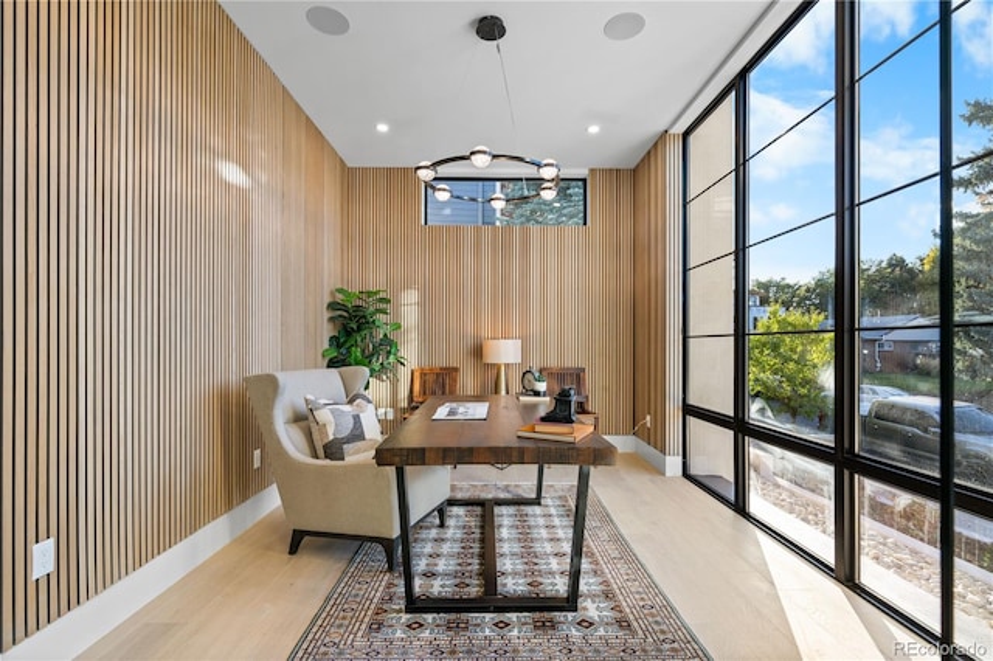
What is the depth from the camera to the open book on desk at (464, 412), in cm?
250.6
